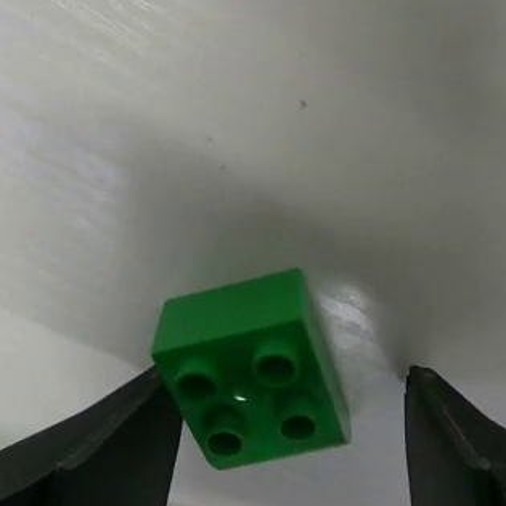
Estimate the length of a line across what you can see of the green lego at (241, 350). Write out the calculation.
Actual size: about 3.9 cm
Edges: (225, 285), (269, 460)
Size in pixels = sqrt((269 - 225)^2 + (460 - 285)^2) = 180 px
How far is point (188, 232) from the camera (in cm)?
12.9
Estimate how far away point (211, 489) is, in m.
0.174
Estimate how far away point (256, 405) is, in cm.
12.7
